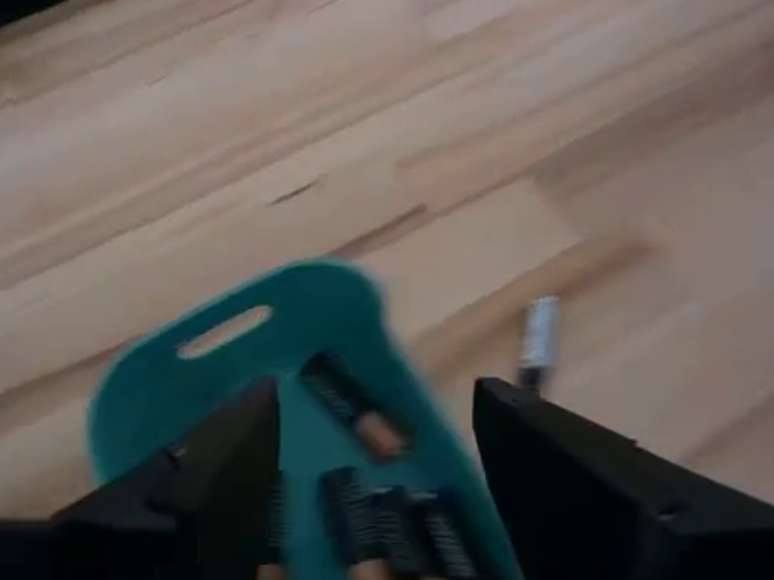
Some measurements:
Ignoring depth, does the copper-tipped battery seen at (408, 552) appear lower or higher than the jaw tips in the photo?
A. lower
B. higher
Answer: A
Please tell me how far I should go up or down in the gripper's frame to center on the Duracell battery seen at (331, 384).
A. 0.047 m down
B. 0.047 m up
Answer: A
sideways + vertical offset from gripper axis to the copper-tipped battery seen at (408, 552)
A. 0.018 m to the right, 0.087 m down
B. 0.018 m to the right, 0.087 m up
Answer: A
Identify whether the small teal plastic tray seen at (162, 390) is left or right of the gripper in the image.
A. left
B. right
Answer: A
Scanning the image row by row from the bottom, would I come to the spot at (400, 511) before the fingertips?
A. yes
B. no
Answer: A
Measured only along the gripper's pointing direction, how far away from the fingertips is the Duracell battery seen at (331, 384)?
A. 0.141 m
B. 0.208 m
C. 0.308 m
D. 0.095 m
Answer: D
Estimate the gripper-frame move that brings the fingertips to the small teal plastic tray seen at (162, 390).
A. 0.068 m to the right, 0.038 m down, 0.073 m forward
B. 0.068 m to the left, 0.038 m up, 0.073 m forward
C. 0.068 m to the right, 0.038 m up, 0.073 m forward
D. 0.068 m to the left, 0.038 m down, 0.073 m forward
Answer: D
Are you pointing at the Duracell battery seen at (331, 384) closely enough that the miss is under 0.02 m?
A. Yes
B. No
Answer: B
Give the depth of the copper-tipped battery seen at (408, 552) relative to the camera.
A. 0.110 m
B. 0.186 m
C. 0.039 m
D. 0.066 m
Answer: B
